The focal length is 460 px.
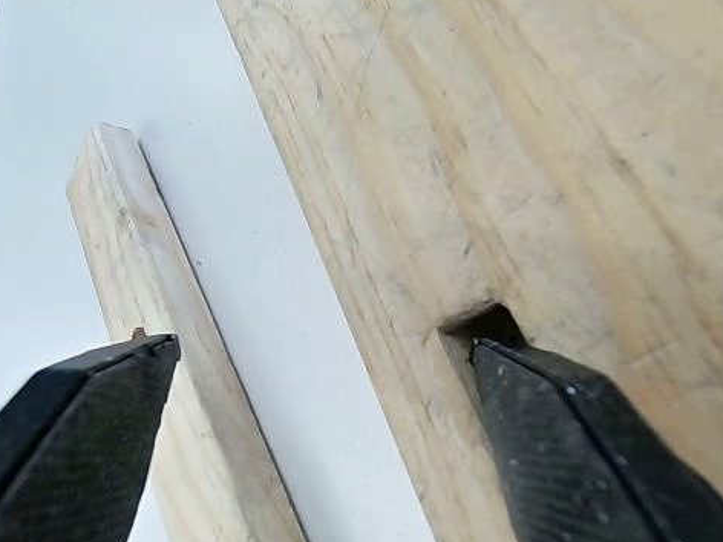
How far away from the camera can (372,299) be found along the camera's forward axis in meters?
0.107

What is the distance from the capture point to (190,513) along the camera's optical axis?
0.444 ft

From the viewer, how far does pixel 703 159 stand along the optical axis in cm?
8.3

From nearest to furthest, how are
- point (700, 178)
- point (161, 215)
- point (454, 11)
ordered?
point (700, 178)
point (454, 11)
point (161, 215)

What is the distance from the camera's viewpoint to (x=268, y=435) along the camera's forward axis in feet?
0.469

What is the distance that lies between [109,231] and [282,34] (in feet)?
0.328

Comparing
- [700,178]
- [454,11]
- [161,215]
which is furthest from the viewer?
[161,215]

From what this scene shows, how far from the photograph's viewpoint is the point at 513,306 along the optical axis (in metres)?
0.090

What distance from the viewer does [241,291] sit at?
0.523 ft

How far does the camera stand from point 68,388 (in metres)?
0.062

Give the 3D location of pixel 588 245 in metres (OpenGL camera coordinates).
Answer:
(0.041, 0.004, -0.088)

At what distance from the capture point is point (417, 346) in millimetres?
99

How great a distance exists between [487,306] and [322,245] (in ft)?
0.147

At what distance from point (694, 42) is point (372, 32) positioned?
6.6 centimetres

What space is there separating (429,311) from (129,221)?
5.07 inches

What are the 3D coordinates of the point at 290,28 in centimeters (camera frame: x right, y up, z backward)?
(-1.9, 6.4, -13.3)

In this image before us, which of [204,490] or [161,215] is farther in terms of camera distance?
[161,215]

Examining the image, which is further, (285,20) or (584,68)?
(285,20)

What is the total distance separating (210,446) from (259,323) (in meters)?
0.042

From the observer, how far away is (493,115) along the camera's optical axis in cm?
10.2

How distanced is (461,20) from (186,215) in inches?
4.76

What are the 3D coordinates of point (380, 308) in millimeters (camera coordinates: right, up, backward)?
(4, -9, -106)
